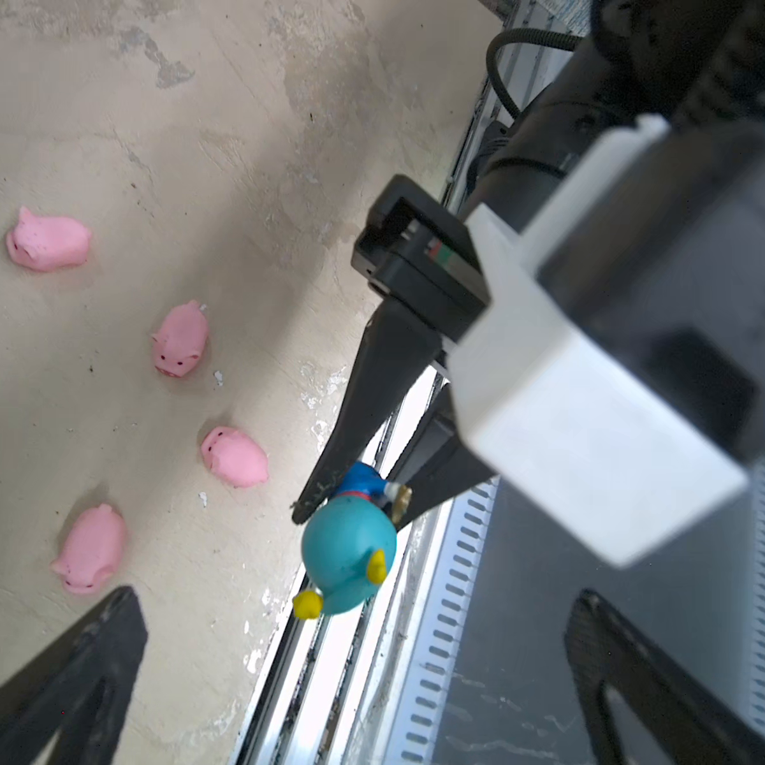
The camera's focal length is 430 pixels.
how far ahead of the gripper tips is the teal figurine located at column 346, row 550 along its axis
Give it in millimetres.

25

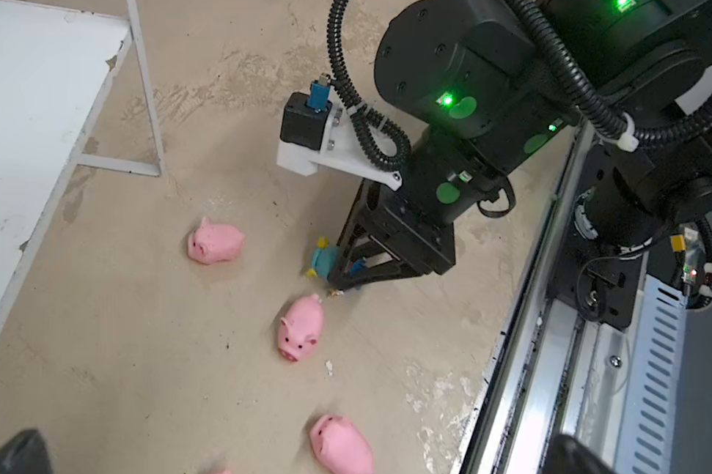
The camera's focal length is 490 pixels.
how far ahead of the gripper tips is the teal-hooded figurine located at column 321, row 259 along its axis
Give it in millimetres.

283

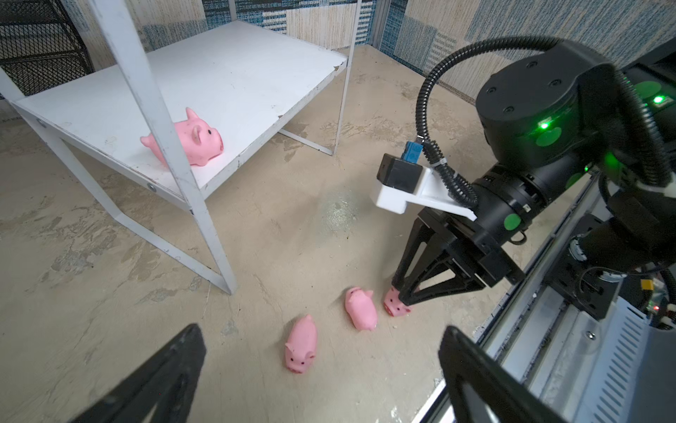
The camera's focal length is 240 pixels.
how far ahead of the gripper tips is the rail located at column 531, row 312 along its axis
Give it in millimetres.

158

